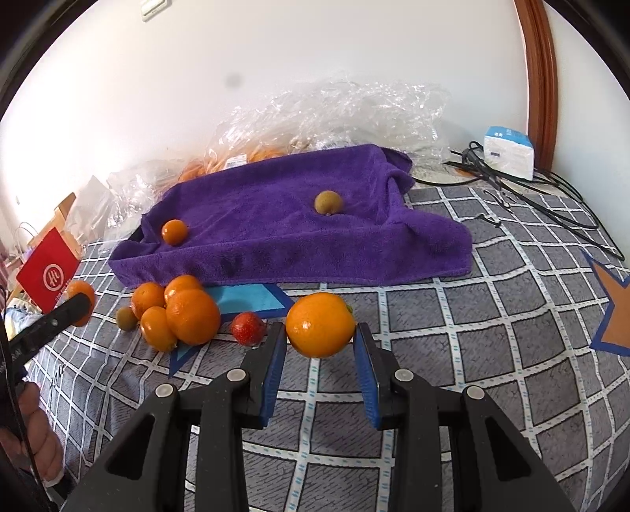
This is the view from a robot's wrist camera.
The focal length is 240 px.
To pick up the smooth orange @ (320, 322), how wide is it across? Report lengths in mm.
31 mm
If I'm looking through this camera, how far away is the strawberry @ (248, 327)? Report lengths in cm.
14.7 cm
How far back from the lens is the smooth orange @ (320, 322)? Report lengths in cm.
10.5 cm
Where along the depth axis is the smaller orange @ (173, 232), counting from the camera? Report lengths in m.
0.249 m
